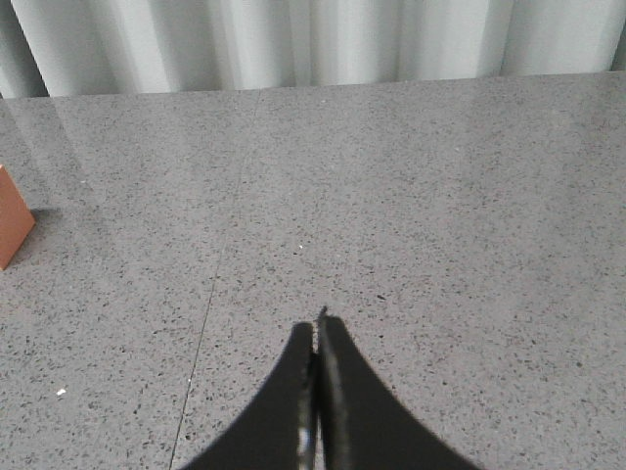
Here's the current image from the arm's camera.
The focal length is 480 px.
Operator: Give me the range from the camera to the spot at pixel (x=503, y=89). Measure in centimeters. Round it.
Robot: 58 cm
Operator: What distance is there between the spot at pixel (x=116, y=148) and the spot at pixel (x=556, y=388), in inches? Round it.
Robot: 18 in
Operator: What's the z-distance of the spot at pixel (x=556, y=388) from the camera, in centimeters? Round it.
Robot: 28 cm
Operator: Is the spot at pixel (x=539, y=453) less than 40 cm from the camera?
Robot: yes
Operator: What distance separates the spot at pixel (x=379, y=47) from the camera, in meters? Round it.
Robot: 0.60 m
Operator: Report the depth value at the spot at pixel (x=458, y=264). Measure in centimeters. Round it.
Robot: 36 cm
